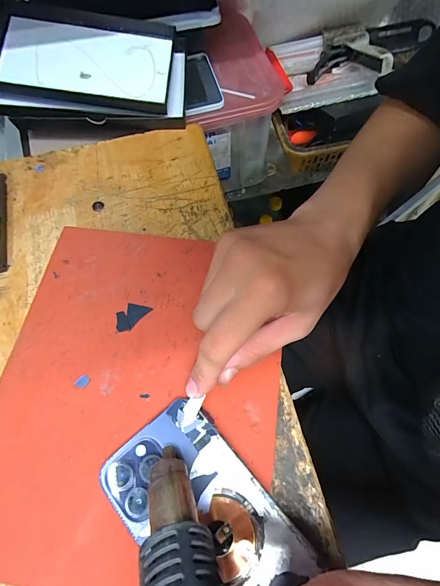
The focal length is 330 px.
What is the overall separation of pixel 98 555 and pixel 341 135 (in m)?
0.535

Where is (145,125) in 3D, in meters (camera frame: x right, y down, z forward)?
(-0.076, -0.173, 0.351)

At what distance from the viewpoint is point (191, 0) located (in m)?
0.379

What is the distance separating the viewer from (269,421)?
22.4cm

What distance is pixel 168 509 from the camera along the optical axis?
16.2 cm

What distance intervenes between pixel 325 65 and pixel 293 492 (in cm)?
55.9

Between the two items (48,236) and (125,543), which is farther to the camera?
(48,236)

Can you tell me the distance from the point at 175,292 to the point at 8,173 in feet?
0.730

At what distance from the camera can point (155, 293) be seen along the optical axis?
26.7 cm

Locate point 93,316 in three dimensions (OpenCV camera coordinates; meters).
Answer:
(-0.099, 0.019, 0.259)

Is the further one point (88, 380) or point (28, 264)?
point (28, 264)

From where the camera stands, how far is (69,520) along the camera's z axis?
20.2 cm

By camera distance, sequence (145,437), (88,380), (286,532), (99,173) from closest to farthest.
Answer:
(286,532) < (145,437) < (88,380) < (99,173)

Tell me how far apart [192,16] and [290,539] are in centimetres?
51.1

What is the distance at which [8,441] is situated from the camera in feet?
0.721

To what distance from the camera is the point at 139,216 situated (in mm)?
307

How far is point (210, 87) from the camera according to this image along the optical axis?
424 mm

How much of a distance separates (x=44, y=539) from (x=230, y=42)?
0.571 metres

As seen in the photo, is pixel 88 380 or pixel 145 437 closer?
pixel 145 437

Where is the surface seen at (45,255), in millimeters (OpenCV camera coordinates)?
(-152, -32, 293)

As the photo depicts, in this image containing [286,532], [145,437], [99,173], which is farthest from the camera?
[99,173]

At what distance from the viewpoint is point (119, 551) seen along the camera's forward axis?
19.2 centimetres

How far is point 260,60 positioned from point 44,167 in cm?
30.8
